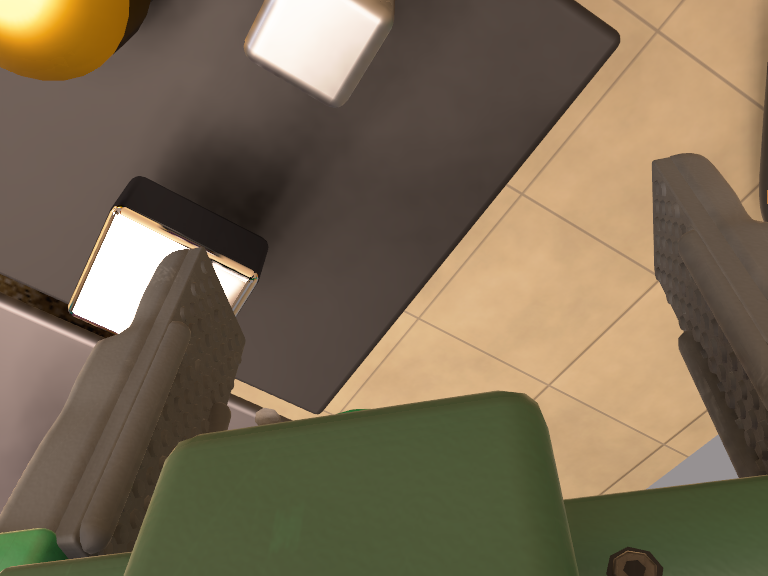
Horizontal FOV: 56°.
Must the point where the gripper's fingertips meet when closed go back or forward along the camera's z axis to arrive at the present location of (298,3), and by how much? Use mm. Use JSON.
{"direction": "back", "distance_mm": 32}

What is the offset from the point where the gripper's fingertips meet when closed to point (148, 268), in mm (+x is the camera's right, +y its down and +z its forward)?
(-70, 2, 23)

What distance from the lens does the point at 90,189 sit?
219 mm

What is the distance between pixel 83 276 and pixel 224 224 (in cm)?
3.8

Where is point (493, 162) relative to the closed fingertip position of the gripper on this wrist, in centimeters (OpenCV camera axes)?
(2.2, -3.0, 5.2)

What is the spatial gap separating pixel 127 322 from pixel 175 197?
36 millimetres

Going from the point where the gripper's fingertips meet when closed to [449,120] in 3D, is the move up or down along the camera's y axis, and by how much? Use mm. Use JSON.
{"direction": "up", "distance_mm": 41}

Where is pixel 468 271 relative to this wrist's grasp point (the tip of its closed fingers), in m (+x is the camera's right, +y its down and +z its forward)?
(0.150, -0.025, 1.193)

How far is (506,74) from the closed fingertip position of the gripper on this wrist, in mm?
68

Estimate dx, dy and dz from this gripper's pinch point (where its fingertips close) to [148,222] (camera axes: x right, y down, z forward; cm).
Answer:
(-6.7, -0.9, 1.7)

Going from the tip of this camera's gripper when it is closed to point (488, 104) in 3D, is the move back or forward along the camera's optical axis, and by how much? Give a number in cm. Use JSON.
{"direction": "forward", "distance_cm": 4.2}

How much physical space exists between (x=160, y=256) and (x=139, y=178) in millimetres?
22

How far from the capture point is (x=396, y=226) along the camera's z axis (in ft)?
0.734

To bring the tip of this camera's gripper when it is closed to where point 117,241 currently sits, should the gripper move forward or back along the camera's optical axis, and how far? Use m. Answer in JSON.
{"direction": "forward", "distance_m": 0.019}

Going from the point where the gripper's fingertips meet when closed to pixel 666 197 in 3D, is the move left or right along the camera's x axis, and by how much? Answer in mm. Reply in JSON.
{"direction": "right", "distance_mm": 44}

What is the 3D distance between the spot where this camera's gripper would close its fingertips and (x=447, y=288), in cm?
122.3

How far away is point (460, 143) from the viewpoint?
0.678ft

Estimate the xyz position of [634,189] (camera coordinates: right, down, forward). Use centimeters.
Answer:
(43.5, -17.1, 124.1)

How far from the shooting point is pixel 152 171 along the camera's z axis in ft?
0.705

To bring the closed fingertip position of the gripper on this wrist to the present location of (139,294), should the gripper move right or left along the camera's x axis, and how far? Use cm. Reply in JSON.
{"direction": "left", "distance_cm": 7.3}
